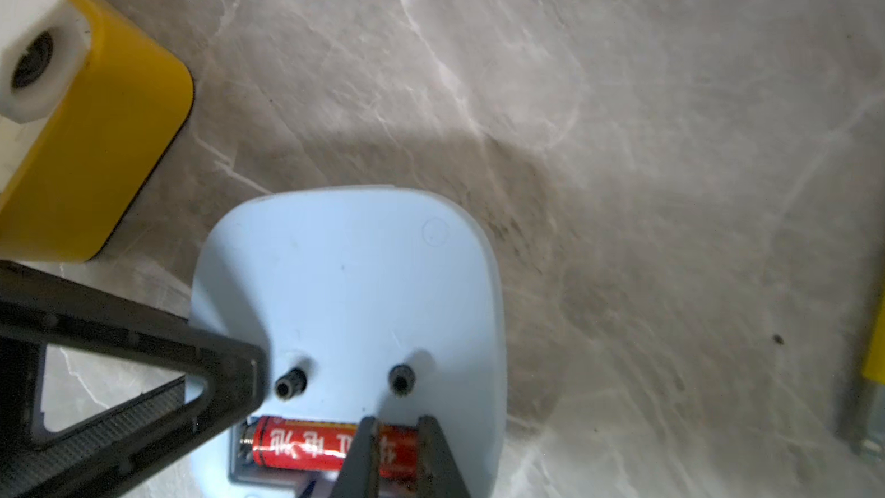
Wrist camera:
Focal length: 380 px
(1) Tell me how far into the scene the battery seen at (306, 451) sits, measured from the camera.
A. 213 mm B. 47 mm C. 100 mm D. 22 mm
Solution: C.
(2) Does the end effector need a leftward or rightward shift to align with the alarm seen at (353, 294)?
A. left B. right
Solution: A.
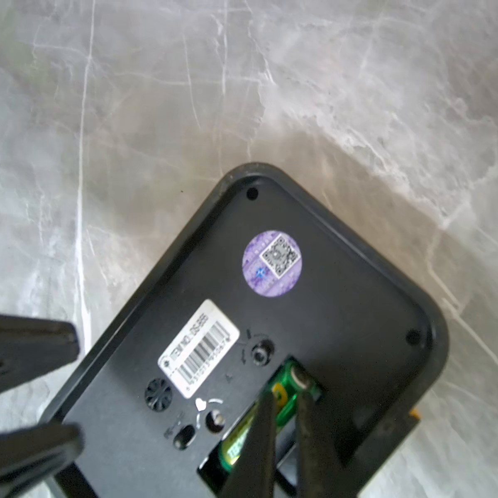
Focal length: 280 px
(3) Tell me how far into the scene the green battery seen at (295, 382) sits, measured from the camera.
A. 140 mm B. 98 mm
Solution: B.
